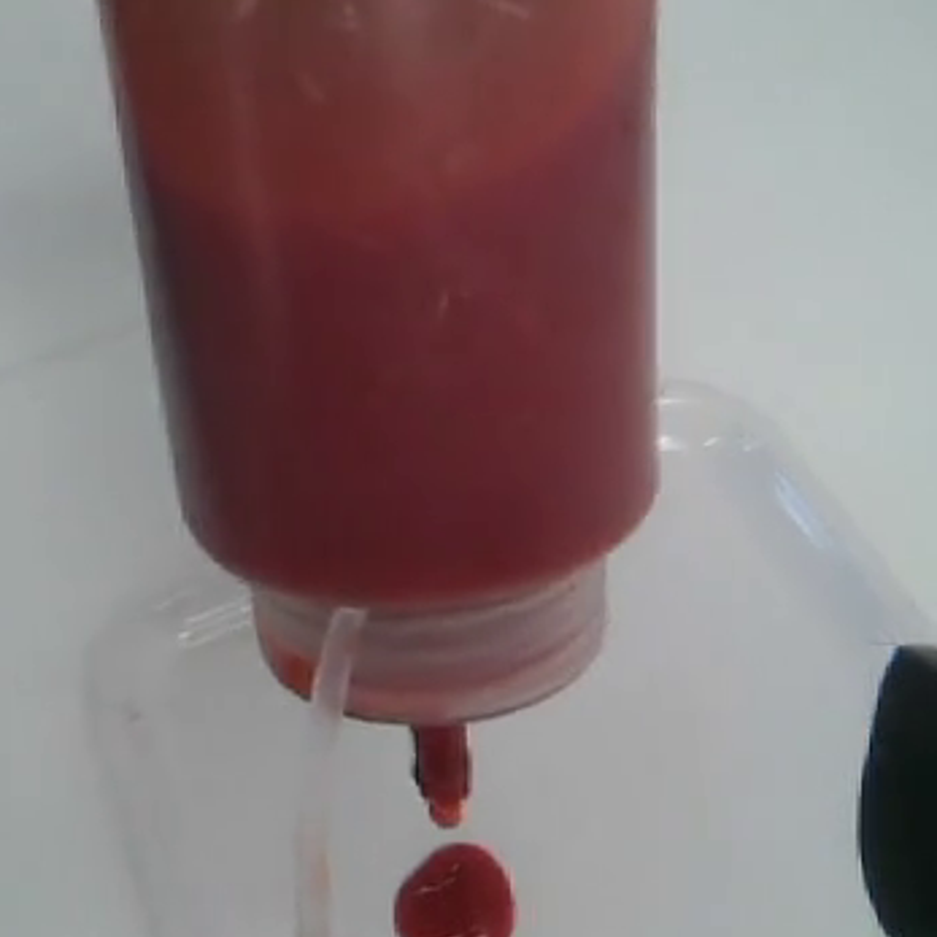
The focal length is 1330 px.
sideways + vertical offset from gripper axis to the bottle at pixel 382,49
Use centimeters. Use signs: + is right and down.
0.7, -6.3
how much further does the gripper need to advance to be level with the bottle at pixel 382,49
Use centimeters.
3.8
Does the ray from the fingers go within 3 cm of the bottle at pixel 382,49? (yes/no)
No
